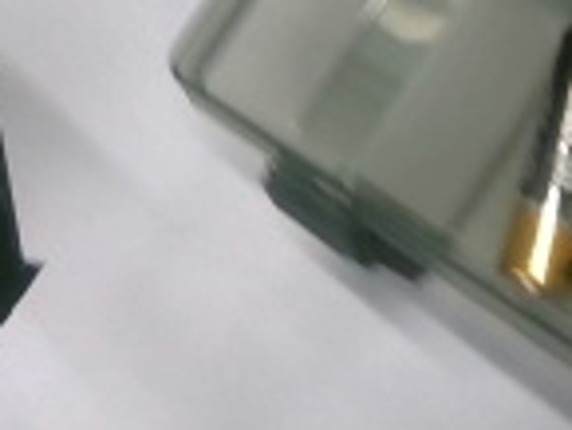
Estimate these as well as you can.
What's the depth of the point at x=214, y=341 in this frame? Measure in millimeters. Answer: 194
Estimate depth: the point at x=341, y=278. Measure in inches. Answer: 7.1
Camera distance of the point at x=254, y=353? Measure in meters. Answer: 0.188
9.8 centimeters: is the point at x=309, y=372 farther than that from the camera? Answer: yes
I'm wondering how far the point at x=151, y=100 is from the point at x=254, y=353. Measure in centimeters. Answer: 7.5
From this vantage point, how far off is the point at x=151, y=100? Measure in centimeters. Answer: 22.5
